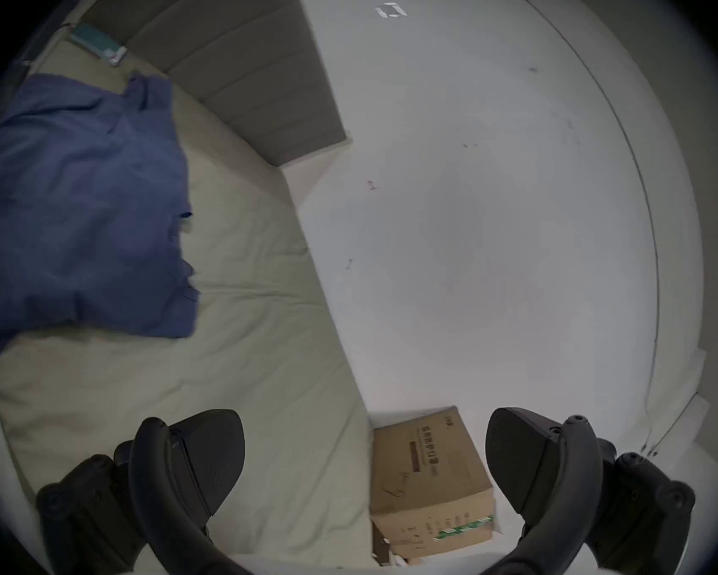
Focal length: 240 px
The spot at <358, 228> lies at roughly forty-four inches from the camera.
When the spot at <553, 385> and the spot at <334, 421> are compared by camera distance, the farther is the spot at <553, 385>.
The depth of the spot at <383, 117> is forty-one inches.
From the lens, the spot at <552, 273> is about forty-one inches away.
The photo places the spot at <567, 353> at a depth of forty-two inches.
